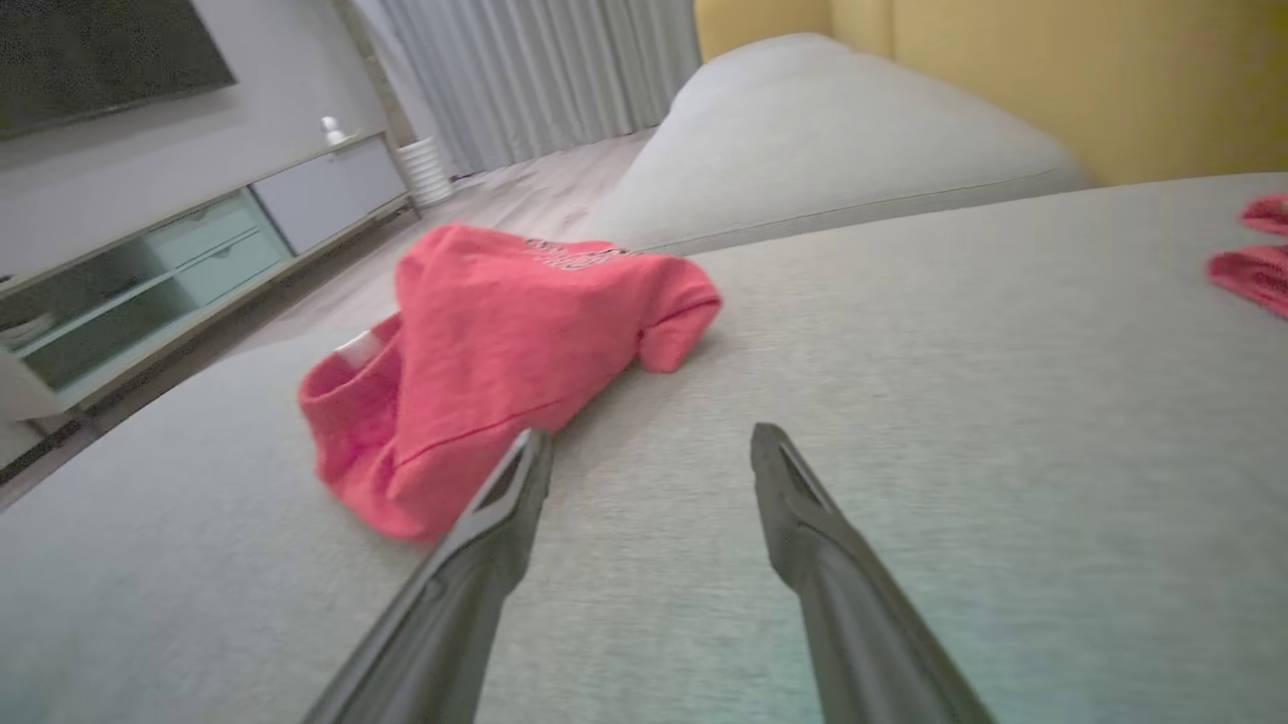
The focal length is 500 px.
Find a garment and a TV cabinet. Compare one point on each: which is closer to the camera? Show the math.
Garment: at (494, 362), depth ≈ 19.6 cm
TV cabinet: at (180, 252), depth ≈ 169.1 cm
Compare the depths: 19.6 < 169.1
Closer to the camera: garment
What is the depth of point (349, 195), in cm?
240.0
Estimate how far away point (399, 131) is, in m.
3.006
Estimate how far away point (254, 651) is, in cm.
18.4
